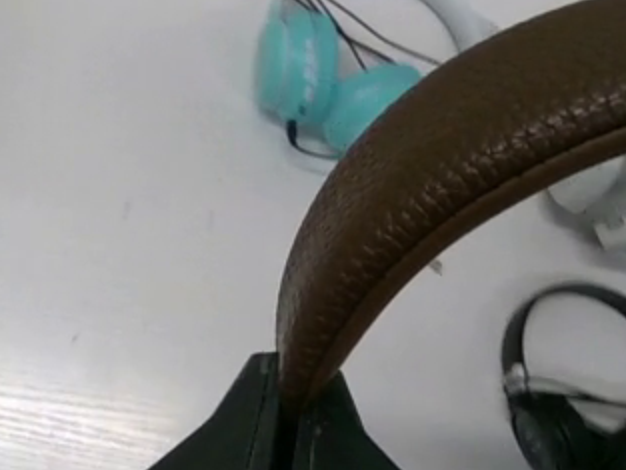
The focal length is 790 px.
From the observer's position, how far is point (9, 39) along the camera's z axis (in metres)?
0.626

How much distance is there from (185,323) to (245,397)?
47.3cm

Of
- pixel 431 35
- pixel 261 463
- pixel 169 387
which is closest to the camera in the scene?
pixel 261 463

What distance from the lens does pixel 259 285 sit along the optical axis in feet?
1.976

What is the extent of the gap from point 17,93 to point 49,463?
0.920 ft

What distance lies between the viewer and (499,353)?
622 mm

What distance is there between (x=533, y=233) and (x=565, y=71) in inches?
23.01

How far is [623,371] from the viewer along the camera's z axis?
25.06 inches

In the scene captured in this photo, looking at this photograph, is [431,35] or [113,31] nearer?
[113,31]

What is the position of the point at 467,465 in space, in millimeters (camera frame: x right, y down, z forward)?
(118, 176, 589)

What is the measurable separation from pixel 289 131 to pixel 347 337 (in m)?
0.503

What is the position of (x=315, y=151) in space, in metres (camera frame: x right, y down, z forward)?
(0.002, -0.067, 0.645)

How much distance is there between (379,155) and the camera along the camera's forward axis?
0.108 m

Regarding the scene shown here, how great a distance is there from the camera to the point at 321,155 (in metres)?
0.645

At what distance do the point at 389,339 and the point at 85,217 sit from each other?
0.816 feet

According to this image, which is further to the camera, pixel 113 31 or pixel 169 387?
pixel 113 31

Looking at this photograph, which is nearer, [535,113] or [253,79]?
[535,113]

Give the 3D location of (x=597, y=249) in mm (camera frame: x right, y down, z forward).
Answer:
(243, 12, 667)

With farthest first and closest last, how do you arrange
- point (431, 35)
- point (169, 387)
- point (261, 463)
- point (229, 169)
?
point (431, 35) > point (229, 169) > point (169, 387) > point (261, 463)

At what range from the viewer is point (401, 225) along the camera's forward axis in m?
0.101

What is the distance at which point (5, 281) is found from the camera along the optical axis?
22.36 inches

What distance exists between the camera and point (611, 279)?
66.1 cm

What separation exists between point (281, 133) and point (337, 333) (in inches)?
21.46
